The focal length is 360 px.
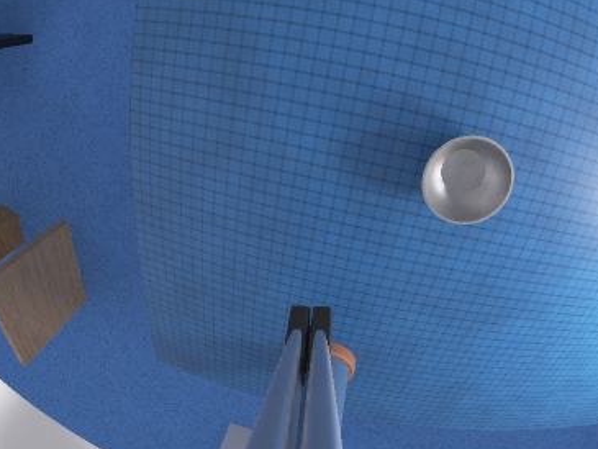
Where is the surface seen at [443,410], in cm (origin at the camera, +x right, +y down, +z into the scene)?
(25.2, 35.5, 57.9)

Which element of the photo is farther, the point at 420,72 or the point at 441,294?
the point at 441,294

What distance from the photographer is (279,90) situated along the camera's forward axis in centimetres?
36.2

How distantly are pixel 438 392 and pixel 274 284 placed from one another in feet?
1.131

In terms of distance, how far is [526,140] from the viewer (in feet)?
1.067

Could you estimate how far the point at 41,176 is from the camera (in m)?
1.389

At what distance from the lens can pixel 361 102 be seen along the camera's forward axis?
0.349 metres

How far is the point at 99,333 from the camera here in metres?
1.880

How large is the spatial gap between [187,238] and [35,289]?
1341 millimetres

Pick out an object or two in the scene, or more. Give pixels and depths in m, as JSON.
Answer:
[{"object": "bowl", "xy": [467, 179], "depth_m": 0.359}]

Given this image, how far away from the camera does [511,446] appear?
66.82 inches

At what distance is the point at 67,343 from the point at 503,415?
2.557 m

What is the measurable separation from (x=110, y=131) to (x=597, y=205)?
1.380 m

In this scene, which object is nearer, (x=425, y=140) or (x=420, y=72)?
(x=420, y=72)

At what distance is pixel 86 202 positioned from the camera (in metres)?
1.377

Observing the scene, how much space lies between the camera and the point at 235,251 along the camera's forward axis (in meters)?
0.481

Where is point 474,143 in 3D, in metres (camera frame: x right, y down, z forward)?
(0.177, -0.078, 0.330)

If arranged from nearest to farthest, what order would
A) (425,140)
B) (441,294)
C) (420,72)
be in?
(420,72) < (425,140) < (441,294)
